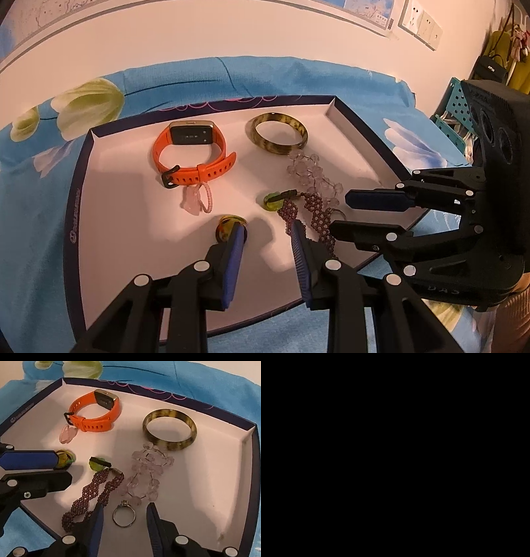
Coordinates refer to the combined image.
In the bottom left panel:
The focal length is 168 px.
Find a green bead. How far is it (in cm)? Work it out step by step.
Position in the image: (97, 465)
Edge pixels: (88, 462), (110, 467)
Apparent size = √((110 − 88)² + (467 − 462)²) = 23 px
True size ≈ 2.2 cm
Distance from the camera = focal length × true size ÷ apparent size = 168 × 2.2 ÷ 23 = 16.1 cm
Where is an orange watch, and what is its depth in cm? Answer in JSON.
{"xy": [95, 412], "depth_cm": 21.4}
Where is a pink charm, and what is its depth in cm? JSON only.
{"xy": [67, 434], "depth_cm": 18.9}
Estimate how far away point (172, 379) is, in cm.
23.5
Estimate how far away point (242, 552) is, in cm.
8.2
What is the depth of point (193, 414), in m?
0.181
